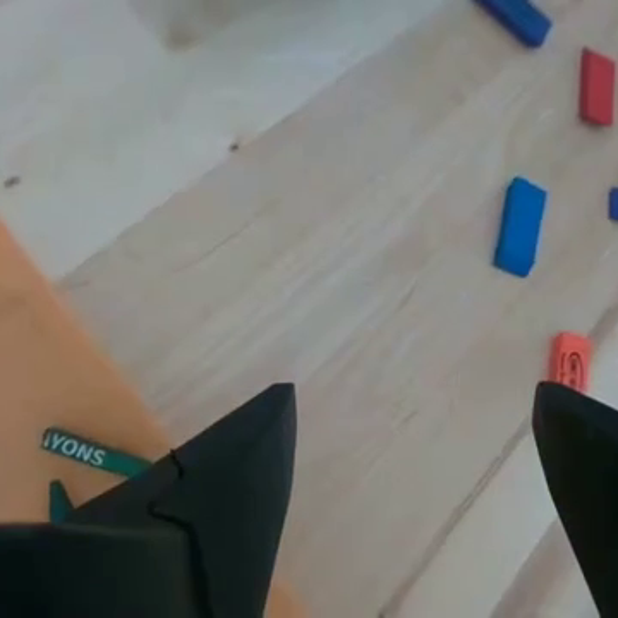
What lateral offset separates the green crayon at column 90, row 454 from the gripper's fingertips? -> Around 110 mm to the left.
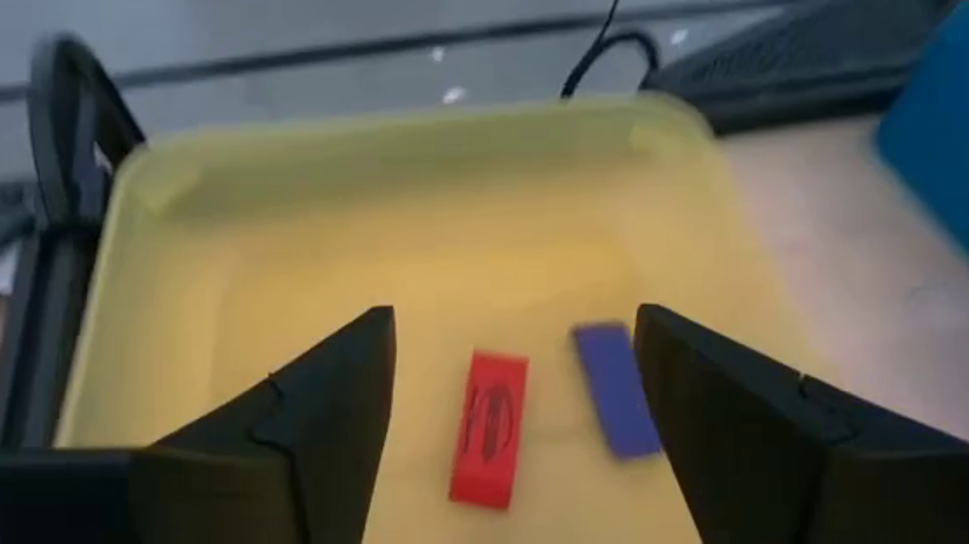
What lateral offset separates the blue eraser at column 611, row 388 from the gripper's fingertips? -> Around 42 mm to the right.
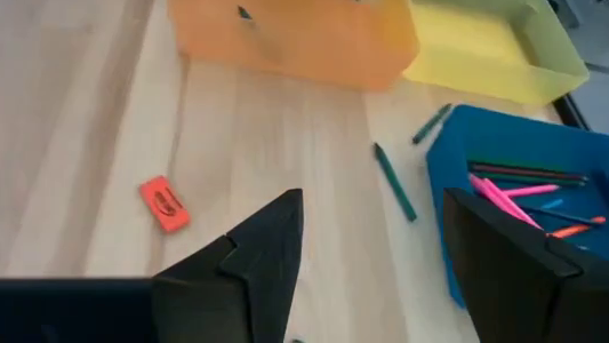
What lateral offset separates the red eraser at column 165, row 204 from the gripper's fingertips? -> Around 142 mm to the left.
